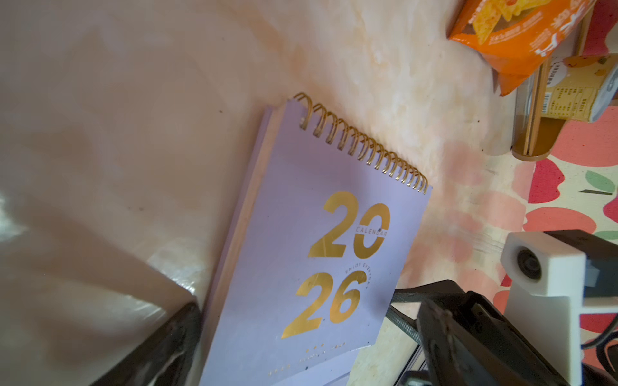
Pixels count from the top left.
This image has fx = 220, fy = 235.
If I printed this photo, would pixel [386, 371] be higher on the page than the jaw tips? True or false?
False
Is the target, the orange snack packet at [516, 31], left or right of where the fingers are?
Right
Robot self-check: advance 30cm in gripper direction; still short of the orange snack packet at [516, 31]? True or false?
False
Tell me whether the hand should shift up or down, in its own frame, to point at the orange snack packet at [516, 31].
Up
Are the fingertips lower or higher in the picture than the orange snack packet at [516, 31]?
Lower
